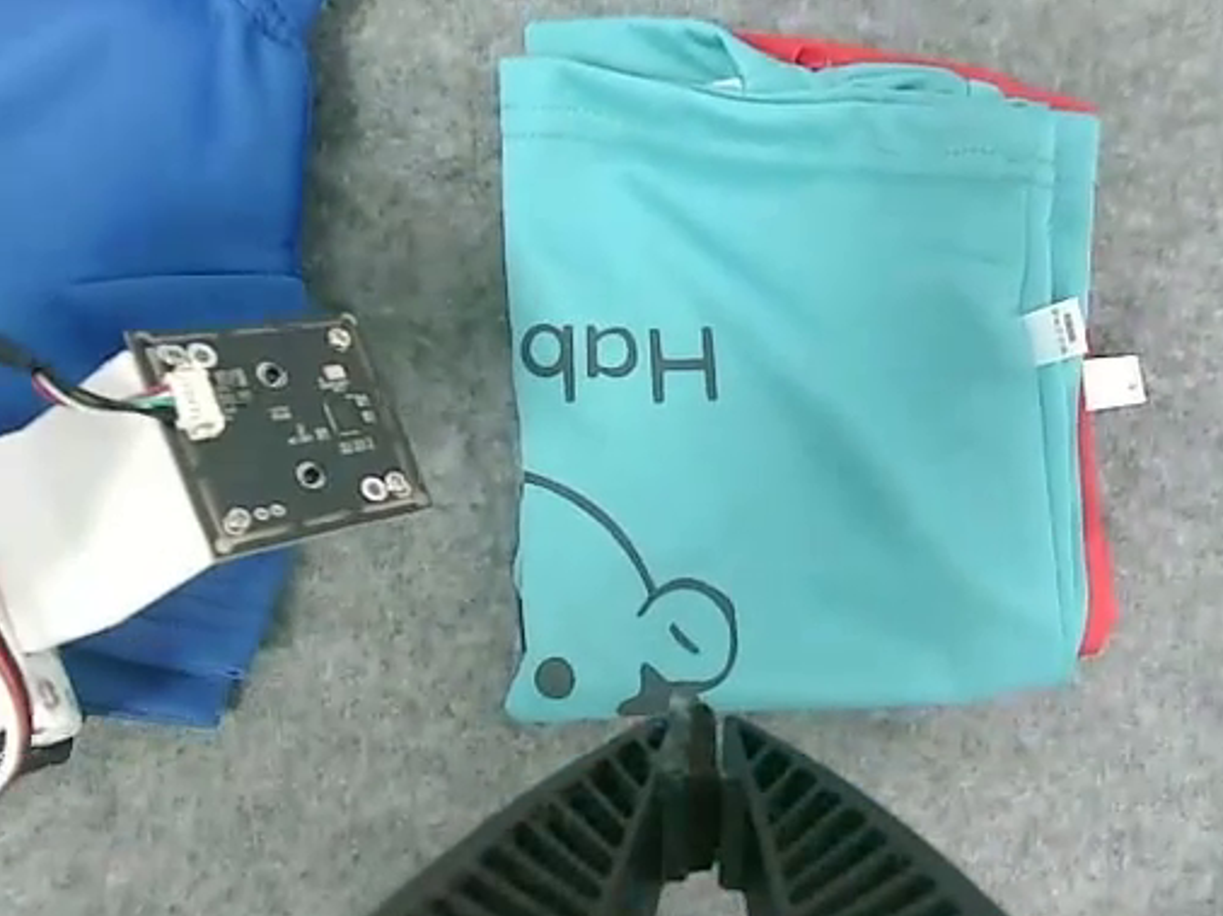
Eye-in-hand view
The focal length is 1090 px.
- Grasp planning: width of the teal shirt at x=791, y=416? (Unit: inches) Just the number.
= 6.9
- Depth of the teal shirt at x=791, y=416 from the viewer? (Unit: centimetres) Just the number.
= 27.5
